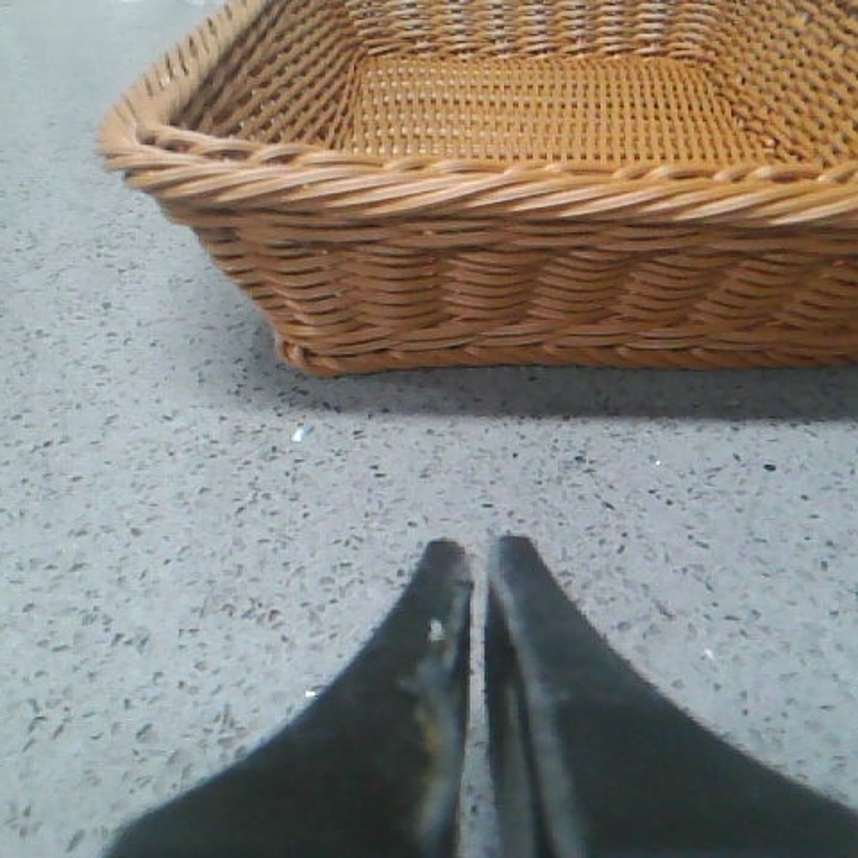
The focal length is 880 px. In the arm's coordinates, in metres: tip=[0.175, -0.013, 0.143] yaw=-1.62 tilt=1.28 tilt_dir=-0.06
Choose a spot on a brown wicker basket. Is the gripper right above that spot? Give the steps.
Brown wicker basket: at (619, 197)
Where the gripper would land: (456, 804)
Error right in the image ≈ 0.028 m
Error up in the image ≈ 0.090 m
Image right, in the arm's axes = (cos(yaw), sin(yaw)) = (cos(-1.62), sin(-1.62)) = (-0.049, -0.999)
Image up, in the arm's axes = (-sin(yaw), cos(yaw)) = (0.999, -0.049)
Move = error right × image right + error up × image up = 0.028 × (-0.049, -0.999) + 0.090 × (0.999, -0.049) = (0.089, -0.032) m
New position = tip + move = (0.175, -0.013) + (0.089, -0.032) = (0.264, -0.045) m
Length of the move = √(0.089² + (-0.032)²) = 0.095 m
Lined up (within 0.02 m)? 0.095 ≥ 0.02, so no
